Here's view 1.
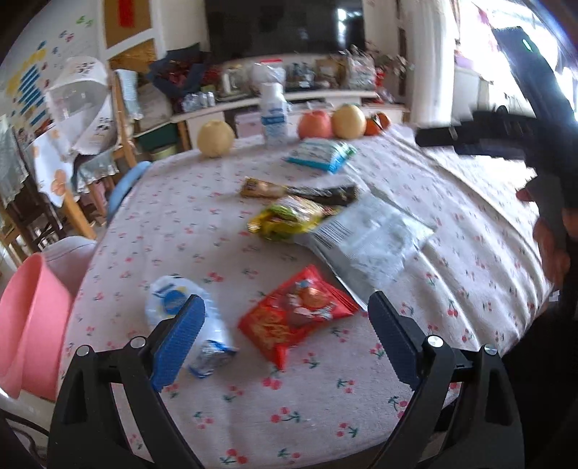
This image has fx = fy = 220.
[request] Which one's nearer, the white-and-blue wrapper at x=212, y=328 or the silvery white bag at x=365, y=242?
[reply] the white-and-blue wrapper
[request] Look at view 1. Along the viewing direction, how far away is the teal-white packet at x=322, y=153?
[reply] 324 mm
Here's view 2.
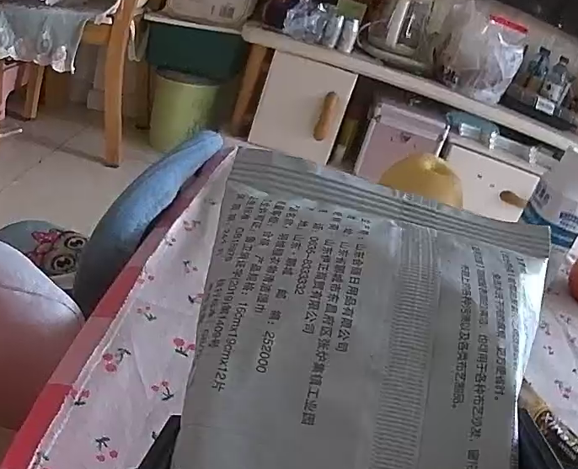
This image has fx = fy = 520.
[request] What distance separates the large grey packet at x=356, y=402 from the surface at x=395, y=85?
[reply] 1385 mm
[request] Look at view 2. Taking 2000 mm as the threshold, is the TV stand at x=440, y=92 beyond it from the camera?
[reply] nope
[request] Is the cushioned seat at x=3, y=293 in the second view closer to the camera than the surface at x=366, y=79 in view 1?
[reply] yep
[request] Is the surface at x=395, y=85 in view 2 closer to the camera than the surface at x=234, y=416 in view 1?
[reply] nope
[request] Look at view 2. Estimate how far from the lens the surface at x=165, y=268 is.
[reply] 337 mm
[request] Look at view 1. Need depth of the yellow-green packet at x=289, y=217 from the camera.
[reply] 194 mm
